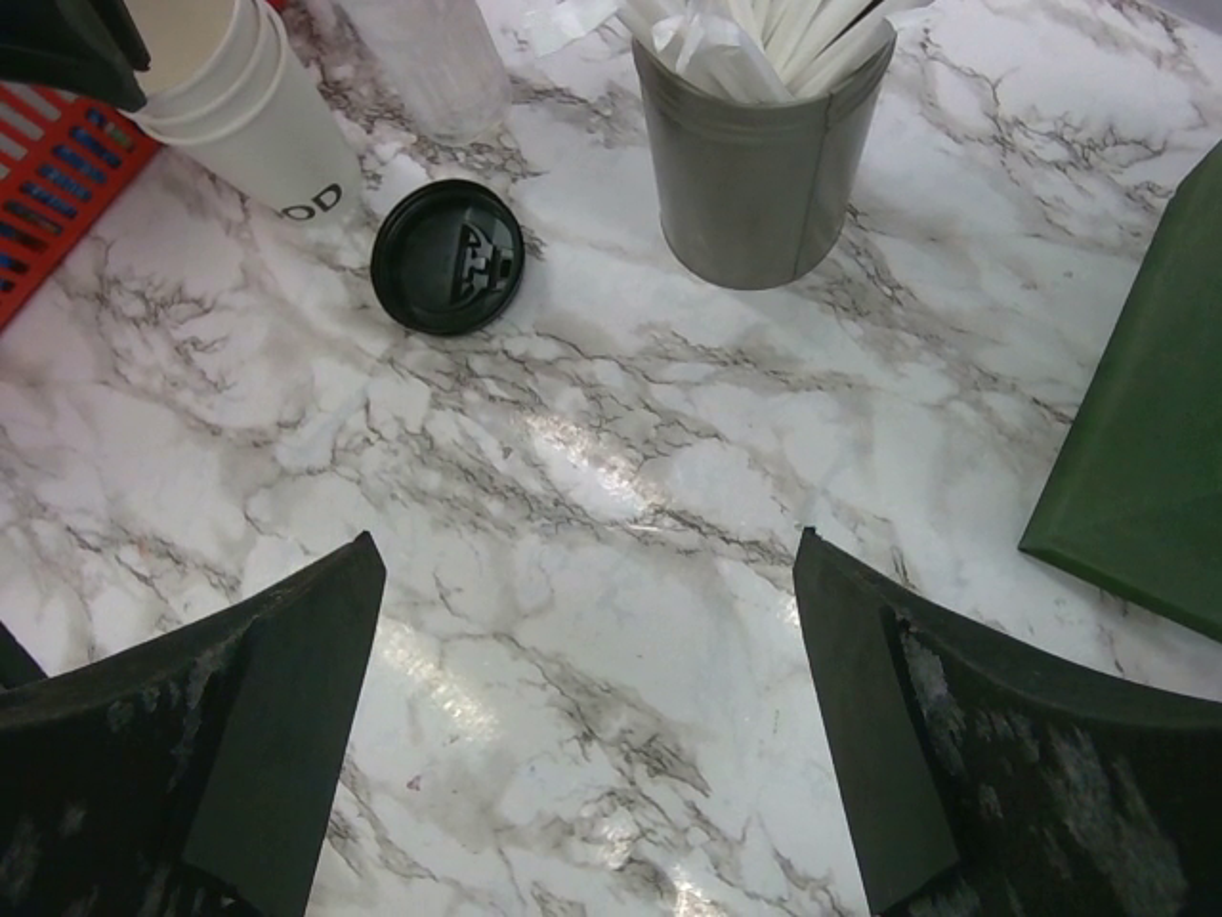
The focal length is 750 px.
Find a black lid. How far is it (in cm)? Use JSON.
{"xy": [447, 249], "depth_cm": 44.4}
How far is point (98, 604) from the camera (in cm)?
44.4
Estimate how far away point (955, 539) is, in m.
0.381
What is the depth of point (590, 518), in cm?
41.1
